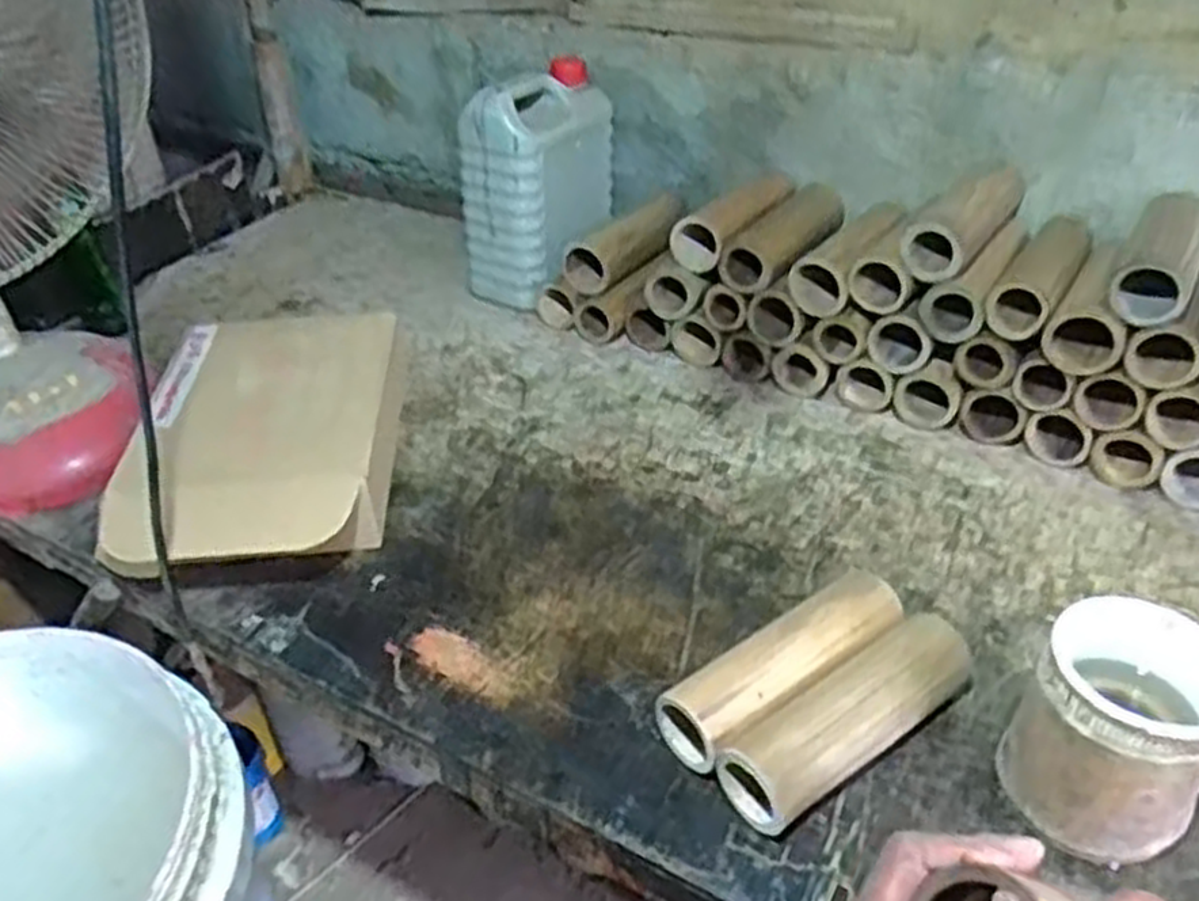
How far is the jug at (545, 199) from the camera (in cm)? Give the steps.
Endpoints: (533, 73), (533, 310)
Actual size ≈ 26.4 cm
Size in the image = 310 − 73 = 237 px
Focal length ≈ 1010 px
Distance = focal length × actual size / size in the image = 1010 × 26.4 / 237 = 112.5 cm
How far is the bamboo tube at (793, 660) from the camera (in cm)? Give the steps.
Endpoints: (668, 747), (879, 577)
Actual size ≈ 18.1 cm
Size in the image = √((879 − 668)² + (747 − 577)²) = 271 px
Distance = focal length × actual size / size in the image = 1010 × 18.1 / 271 = 67.5 cm
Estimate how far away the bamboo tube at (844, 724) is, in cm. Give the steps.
Endpoints: (733, 808), (958, 631)
Actual size ≈ 18.1 cm
Size in the image = √((958 − 733)² + (808 − 631)²) = 286 px
Distance = focal length × actual size / size in the image = 1010 × 18.1 / 286 = 63.9 cm
